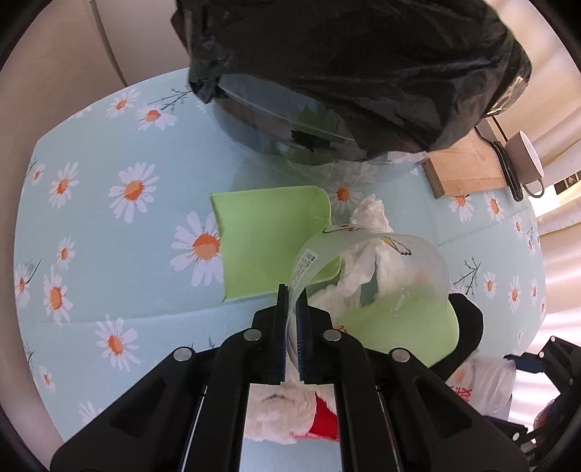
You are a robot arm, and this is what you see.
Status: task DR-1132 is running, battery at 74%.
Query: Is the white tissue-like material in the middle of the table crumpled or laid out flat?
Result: It is crumpled.
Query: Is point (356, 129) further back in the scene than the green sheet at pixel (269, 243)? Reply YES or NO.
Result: NO.
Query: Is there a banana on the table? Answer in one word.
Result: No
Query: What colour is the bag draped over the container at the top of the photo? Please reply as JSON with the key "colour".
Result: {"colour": "black"}
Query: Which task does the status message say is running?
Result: The running task is DR-1132.
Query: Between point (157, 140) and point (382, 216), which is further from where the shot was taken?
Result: point (157, 140)
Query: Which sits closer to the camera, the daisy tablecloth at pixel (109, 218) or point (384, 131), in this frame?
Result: point (384, 131)
